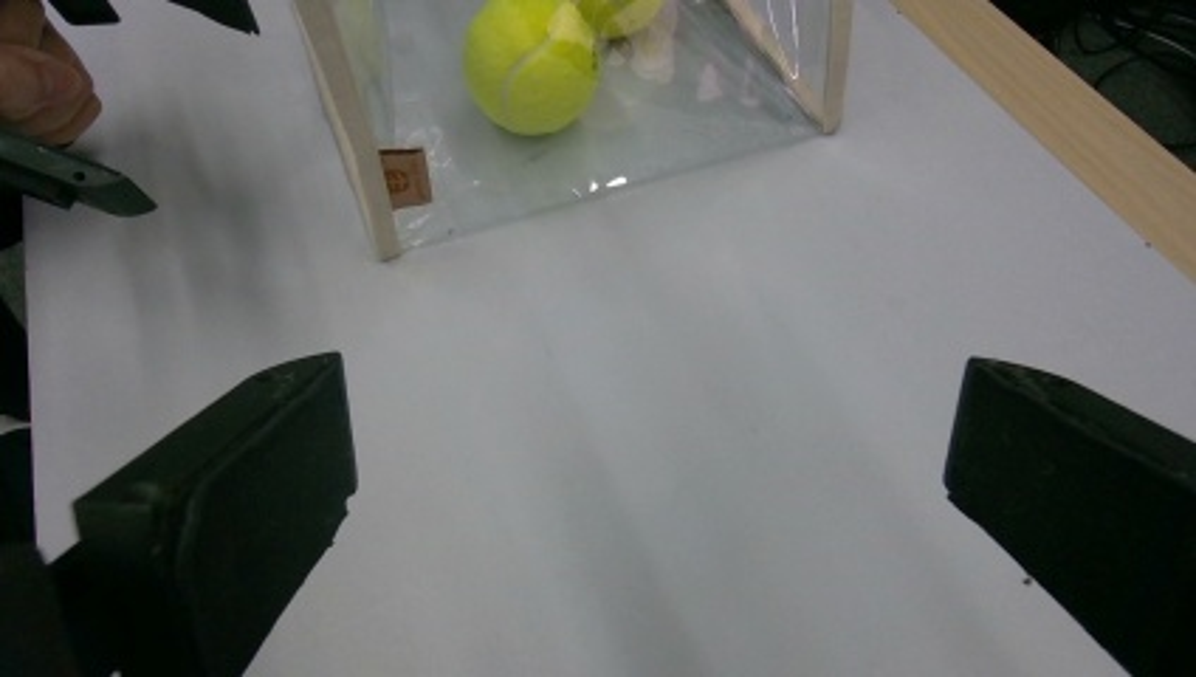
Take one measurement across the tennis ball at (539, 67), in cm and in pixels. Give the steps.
Actual span ≈ 6.5 cm
Endpoints: (464, 67), (599, 67)
Span in pixels = 599 − 464 = 135 px
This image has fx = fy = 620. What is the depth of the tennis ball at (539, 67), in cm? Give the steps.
Distance from the camera = focal length × actual span ÷ span in pixels = 620 × 6.5 ÷ 135 = 29.9 cm
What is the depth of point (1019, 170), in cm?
32.7
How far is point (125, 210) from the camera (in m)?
0.19
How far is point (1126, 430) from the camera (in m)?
0.07
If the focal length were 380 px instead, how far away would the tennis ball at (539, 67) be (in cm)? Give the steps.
Distance from the camera = focal length × actual span ÷ span in pixels = 380 × 6.5 ÷ 135 = 18.3 cm
